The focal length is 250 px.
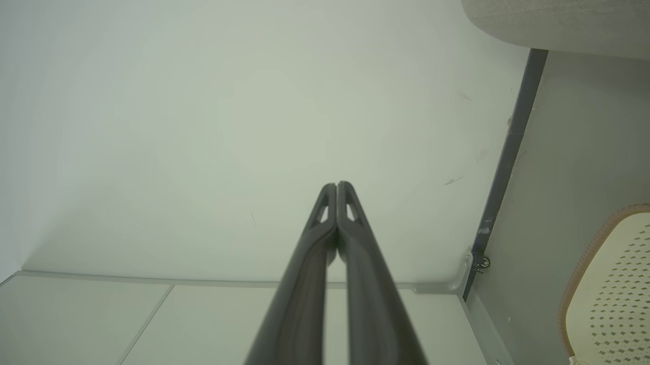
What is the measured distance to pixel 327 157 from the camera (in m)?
0.754

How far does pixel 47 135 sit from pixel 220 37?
1.900 feet

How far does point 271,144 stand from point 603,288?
0.766 metres

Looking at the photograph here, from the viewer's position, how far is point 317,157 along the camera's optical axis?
75.3 centimetres

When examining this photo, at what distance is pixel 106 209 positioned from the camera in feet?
2.632

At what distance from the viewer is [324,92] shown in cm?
67.0

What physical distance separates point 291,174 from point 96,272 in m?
0.835

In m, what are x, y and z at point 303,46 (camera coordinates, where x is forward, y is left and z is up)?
(0.619, 0.056, 0.388)

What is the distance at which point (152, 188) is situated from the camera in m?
0.784

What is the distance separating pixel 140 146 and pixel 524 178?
1083 millimetres

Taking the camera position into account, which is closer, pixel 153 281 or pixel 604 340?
pixel 604 340

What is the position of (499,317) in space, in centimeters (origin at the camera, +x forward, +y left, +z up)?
(78.6, -55.1, -36.3)

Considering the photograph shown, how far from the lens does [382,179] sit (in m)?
0.793

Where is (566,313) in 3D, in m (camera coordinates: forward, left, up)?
(0.416, -0.414, -0.189)

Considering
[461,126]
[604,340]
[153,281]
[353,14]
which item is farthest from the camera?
[153,281]

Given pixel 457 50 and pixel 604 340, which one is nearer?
pixel 604 340

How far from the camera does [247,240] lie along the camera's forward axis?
88.6 cm

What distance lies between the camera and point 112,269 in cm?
91.3

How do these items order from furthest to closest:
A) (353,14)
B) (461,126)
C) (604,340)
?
(461,126) → (353,14) → (604,340)

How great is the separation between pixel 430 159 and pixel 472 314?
24.14 inches

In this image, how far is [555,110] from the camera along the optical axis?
0.570m

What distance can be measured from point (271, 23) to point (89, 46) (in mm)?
447
